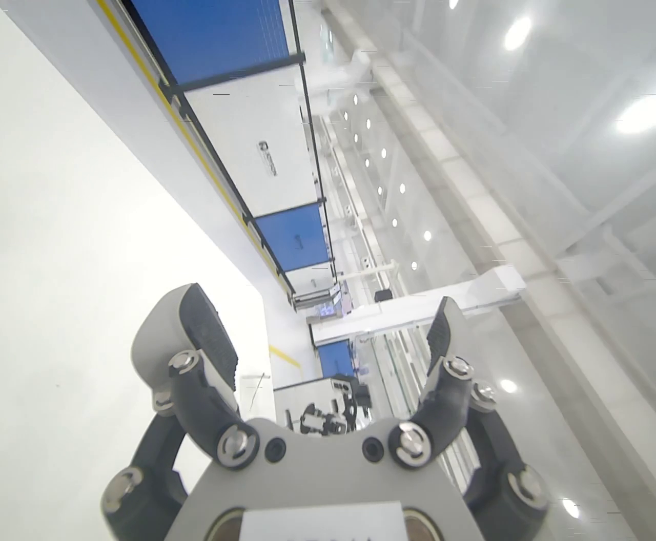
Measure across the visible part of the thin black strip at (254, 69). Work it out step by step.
Real size ~ 101.2 cm
Edges: (171, 92), (305, 56)
Size in the image = sqrt((305 - 171)**2 + (92 - 56)**2) = 139 px
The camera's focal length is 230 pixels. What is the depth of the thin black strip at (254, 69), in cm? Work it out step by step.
Distance = focal length * real size / size in the image = 230 * 101.2 / 139 = 167.5 cm
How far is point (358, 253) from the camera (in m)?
5.758
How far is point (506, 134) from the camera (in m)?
3.244
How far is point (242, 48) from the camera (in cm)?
154.3
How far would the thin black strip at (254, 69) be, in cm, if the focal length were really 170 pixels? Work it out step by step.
Distance = focal length * real size / size in the image = 170 * 101.2 / 139 = 123.8 cm
